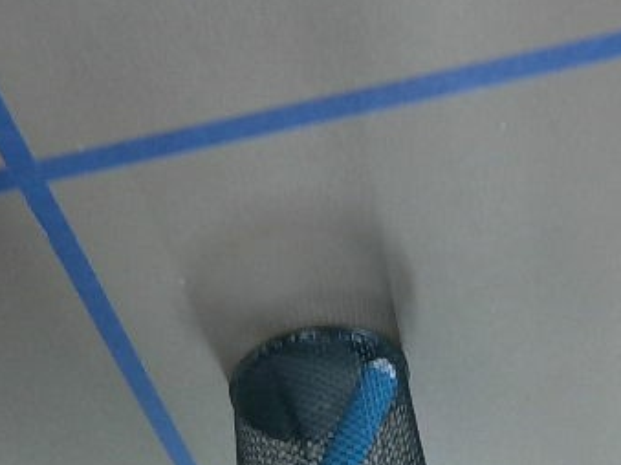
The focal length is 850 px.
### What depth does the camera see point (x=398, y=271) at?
34.6 cm or so.

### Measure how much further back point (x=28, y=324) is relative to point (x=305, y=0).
Approximately 8.9 cm.

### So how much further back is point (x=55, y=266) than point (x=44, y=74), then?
Depth difference is 5.9 cm.

